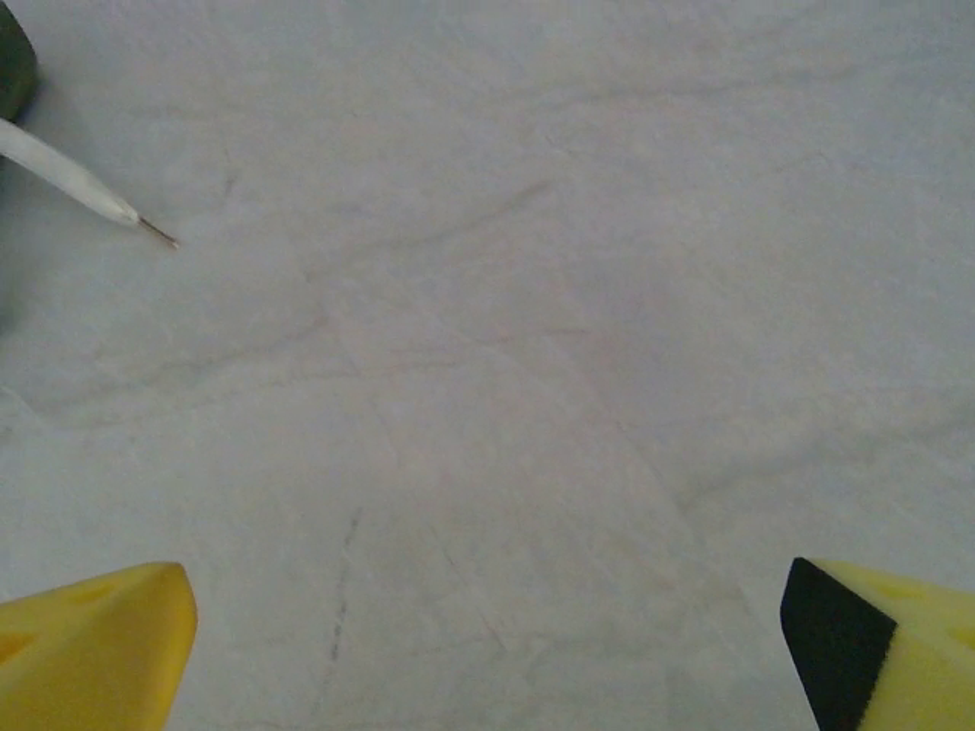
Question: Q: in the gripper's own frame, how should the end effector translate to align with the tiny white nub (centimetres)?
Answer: 16 centimeters left, then 5 centimeters up

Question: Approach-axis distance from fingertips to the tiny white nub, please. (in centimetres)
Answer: 16 centimeters

